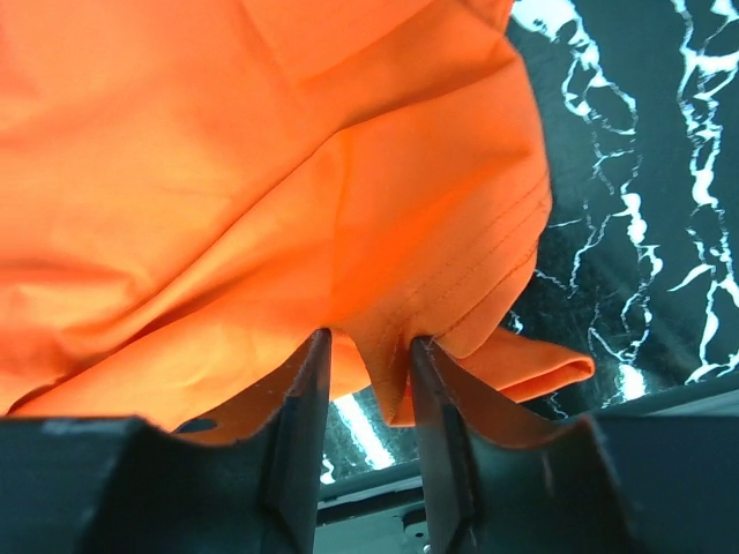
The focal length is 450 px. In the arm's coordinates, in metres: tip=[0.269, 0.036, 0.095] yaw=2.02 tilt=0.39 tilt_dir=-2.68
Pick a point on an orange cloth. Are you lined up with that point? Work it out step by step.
Orange cloth: at (237, 176)
Going straight down, the gripper lands at: (368, 333)
Error right in the picture ~ -0.060 m
Error up in the picture ~ 0.035 m
Picture right, in the arm's axes = (cos(yaw), sin(yaw)) = (cos(2.02), sin(2.02)) = (-0.434, 0.901)
Picture up, in the arm's axes = (-sin(yaw), cos(yaw)) = (-0.901, -0.434)
Move = error right * picture right + error up * picture up = -0.060 * (-0.434, 0.901) + 0.035 * (-0.901, -0.434) = (-0.005, -0.069) m
Goal = tip + move = (0.269, 0.036) + (-0.005, -0.069) = (0.264, -0.033) m
Length of the move = sqrt((-0.005)**2 + (-0.069)**2) = 0.069 m
Lined up (within 0.02 m)? 0.069 >= 0.02, so no
